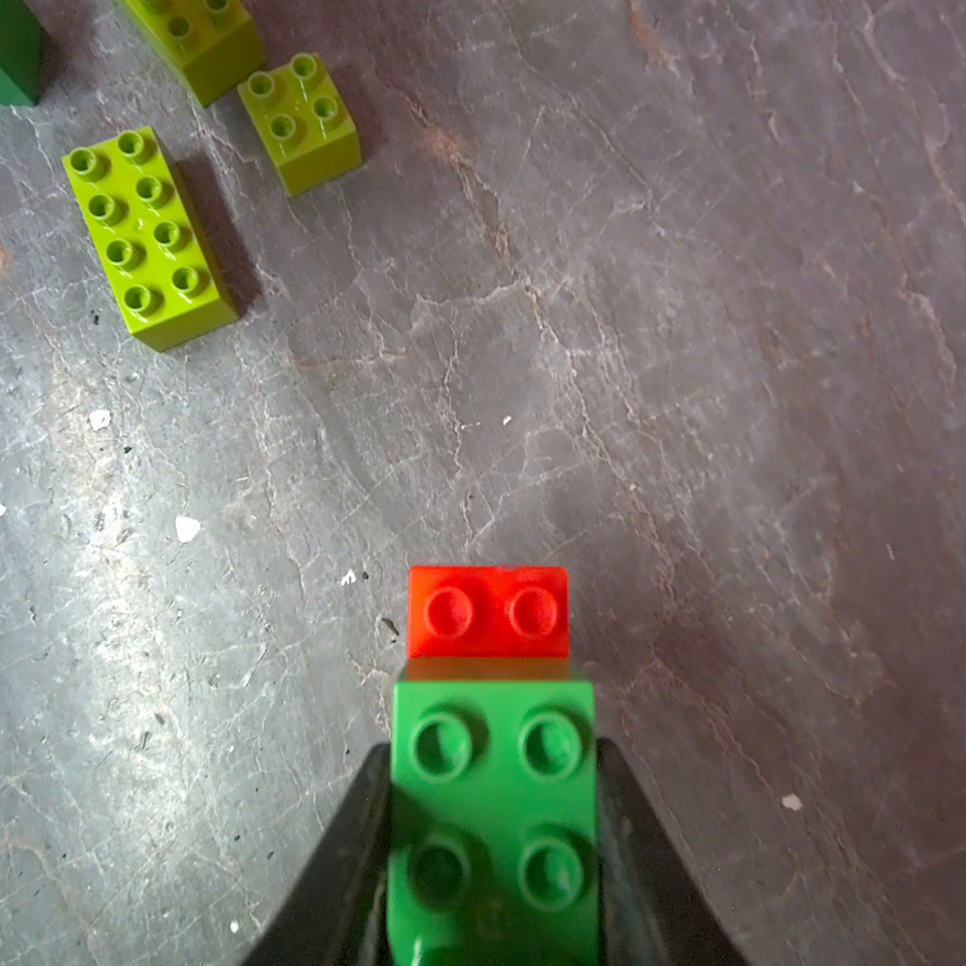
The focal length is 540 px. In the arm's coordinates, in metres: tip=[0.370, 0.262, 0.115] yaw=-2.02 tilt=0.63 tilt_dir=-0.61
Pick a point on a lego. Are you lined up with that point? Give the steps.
Lego: pixel (143, 226)
Going straight down, the gripper lands at: (485, 781)
Error right in the picture ≈ -0.108 m
Error up in the picture ≈ 0.140 m
Picture right, in the arm's axes = (cos(yaw), sin(yaw)) = (cos(-2.02), sin(-2.02)) = (-0.434, -0.901)
Picture up, in the arm's axes = (-sin(yaw), cos(yaw)) = (0.901, -0.434)
Move = error right × picture right + error up × picture up = -0.108 × (-0.434, -0.901) + 0.140 × (0.901, -0.434) = (0.173, 0.037) m
New position = tip + move = (0.370, 0.262) + (0.173, 0.037) = (0.543, 0.299) m
Length of the move = √(0.173² + 0.037²) = 0.177 m
Lined up (within 0.02 m)? 0.177 ≥ 0.02, so no
